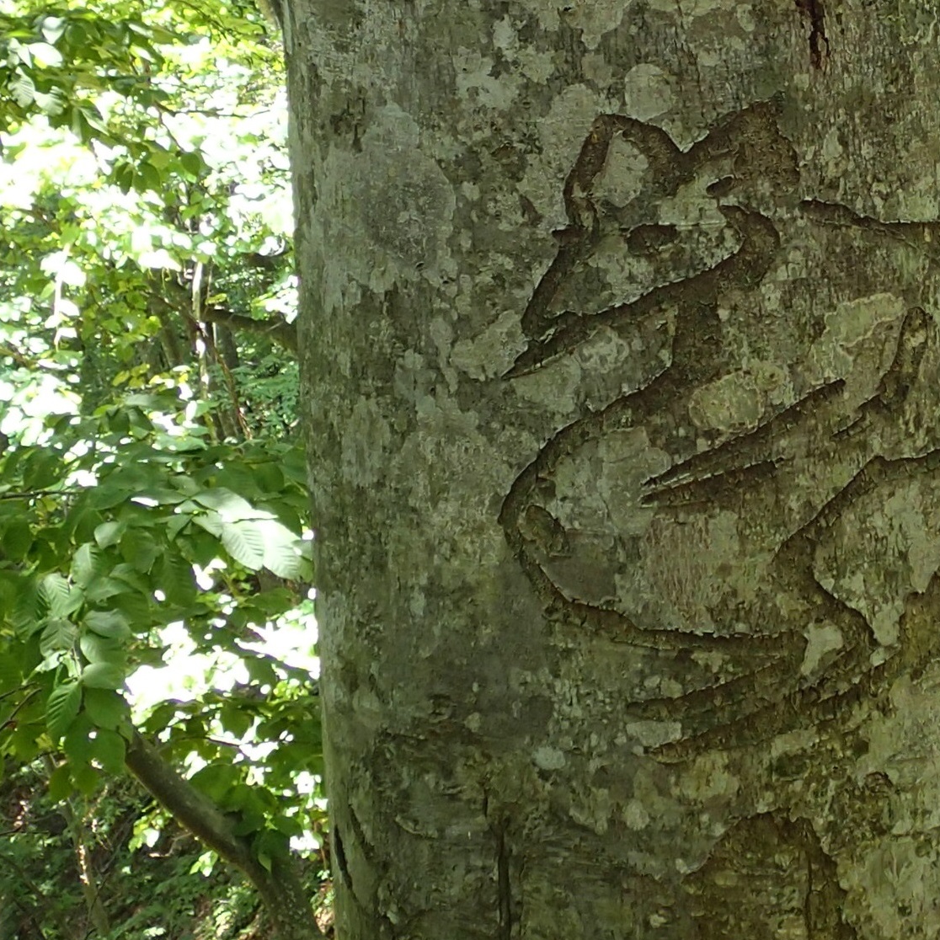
Operator: How far does the camera sit from the carved animal figure? Use a full sentence.
Robot: The distance between the lens and the carved animal figure is 764 millimetres.
